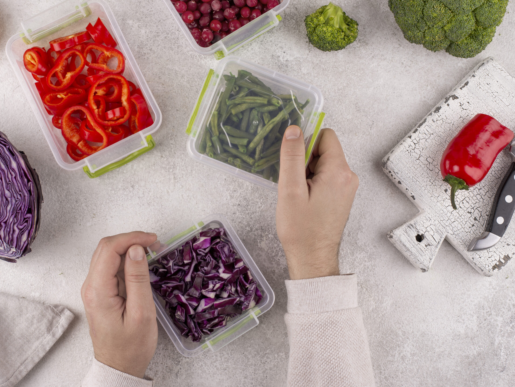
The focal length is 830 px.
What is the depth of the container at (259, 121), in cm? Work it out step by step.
Endpoints: (200, 96), (314, 142)
Real size ≈ 12.7 cm
Size in pixels = √((314 - 200)² + (142 - 96)²) = 123 px
Depth = focal length · real size / size in pixels = 830 · 12.7 / 123 = 85.7 cm
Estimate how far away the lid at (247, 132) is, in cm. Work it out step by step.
Endpoints: (200, 94), (314, 141)
Real size ≈ 12.8 cm
Size in pixels = √((314 - 200)² + (141 - 94)²) = 123 px
Depth = focal length · real size / size in pixels = 830 · 12.8 / 123 = 86.4 cm
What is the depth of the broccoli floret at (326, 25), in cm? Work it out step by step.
Endpoints: (305, 26), (357, 26)
Real size ≈ 5.5 cm
Size in pixels = 357 - 305 = 52 px
Depth = focal length · real size / size in pixels = 830 · 5.5 / 52 = 87.8 cm
